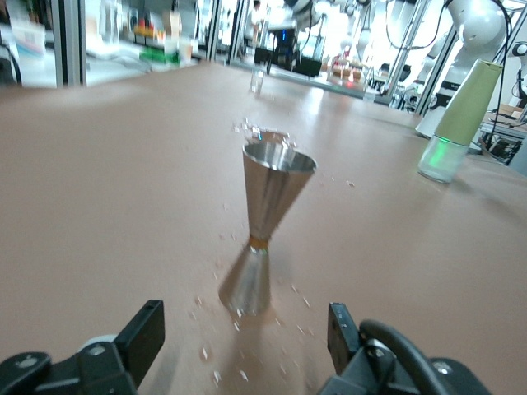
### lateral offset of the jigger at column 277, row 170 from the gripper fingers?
Right 1.6 centimeters.

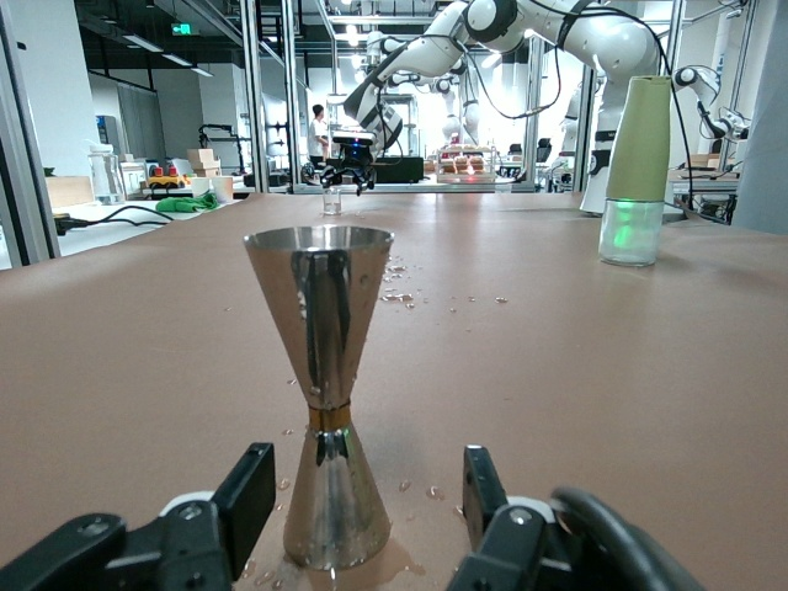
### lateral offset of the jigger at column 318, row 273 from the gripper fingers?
Left 1.1 centimeters.

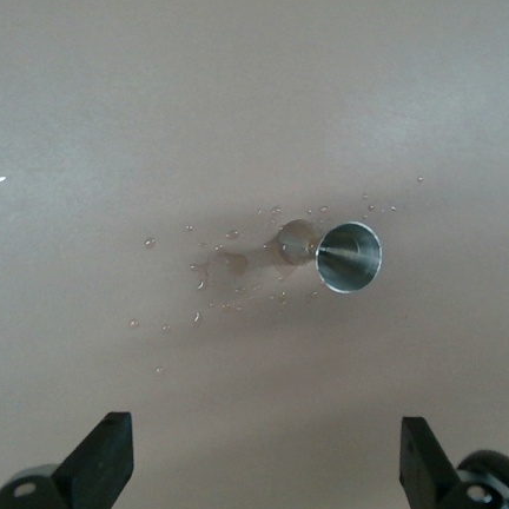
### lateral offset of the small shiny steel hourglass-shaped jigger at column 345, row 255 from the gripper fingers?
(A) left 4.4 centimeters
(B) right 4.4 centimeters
(B)

